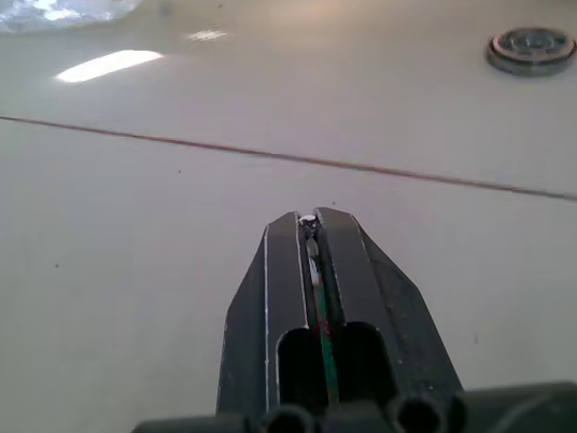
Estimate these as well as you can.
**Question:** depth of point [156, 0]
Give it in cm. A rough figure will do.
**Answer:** Somewhere near 41 cm.

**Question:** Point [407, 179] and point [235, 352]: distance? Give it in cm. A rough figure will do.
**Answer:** My estimate is 16 cm.

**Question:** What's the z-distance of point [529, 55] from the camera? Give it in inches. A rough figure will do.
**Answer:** That's 10 in.

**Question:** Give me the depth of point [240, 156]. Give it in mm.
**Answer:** About 227 mm from the camera.

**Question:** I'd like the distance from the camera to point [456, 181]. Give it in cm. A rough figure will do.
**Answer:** That's 20 cm.

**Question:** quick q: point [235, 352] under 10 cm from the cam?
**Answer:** yes

